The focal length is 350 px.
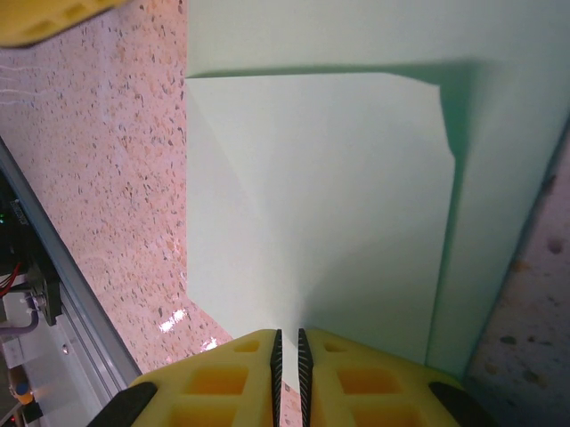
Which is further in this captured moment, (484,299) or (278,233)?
(278,233)

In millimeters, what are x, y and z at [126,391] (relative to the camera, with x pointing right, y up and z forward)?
(-28, -30, 60)

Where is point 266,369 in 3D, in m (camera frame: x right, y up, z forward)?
(-0.004, -0.030, 0.067)

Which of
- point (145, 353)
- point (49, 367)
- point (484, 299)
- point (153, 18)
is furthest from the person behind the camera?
point (49, 367)

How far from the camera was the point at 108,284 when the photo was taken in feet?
0.681

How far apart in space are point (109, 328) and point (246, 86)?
0.724 ft

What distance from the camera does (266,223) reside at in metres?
0.095

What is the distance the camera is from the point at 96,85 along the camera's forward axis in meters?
0.157

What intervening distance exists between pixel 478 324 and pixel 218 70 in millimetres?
87

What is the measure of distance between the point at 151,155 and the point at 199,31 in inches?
2.09

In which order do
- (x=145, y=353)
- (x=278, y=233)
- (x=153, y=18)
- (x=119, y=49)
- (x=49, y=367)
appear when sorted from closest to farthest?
(x=278, y=233), (x=153, y=18), (x=119, y=49), (x=145, y=353), (x=49, y=367)

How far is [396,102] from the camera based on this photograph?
63 millimetres

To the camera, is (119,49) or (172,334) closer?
(119,49)

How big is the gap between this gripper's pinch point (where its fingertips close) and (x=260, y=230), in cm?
3.2

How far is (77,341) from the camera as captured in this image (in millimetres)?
300

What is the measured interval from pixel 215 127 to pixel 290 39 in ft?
0.117

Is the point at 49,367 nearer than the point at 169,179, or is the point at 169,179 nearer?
the point at 169,179

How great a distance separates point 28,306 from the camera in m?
0.386

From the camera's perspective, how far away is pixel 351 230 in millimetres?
76

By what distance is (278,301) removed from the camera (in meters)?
0.099

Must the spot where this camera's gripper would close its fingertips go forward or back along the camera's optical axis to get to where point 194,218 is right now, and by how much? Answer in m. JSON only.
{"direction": "forward", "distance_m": 0.029}

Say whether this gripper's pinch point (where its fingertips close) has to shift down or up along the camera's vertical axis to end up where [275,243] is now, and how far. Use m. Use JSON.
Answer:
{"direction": "up", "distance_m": 0.028}

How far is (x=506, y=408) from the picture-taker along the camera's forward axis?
6.2 centimetres

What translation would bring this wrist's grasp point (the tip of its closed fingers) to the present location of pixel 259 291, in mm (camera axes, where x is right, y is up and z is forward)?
(-9, 12, 11)

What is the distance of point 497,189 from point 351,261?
3.3cm

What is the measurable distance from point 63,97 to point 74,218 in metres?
0.078

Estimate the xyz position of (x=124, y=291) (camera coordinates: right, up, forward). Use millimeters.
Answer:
(-89, -41, 190)
